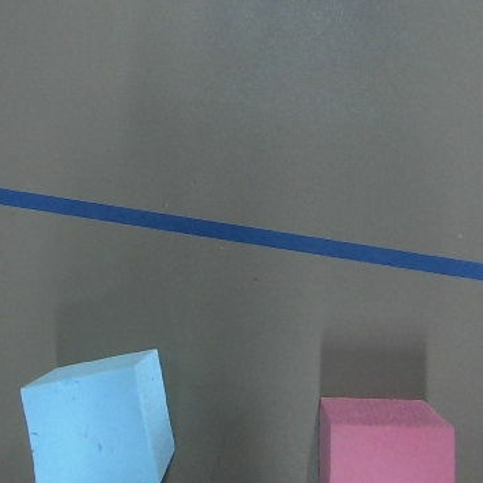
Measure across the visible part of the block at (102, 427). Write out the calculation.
True span ≈ 7.5 cm
Edges: (31, 440), (167, 416)
Apparent span = √((167 − 31)² + (440 − 416)²) = 138 px
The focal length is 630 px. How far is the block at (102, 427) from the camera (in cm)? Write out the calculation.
Distance = focal length × true span / apparent span = 630 × 7.5 / 138 = 34.2 cm
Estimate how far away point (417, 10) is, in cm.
38.5
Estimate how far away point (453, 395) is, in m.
0.362
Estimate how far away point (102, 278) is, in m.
0.384
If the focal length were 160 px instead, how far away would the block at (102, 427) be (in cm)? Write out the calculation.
Distance = focal length × true span / apparent span = 160 × 7.5 / 138 = 8.7 cm
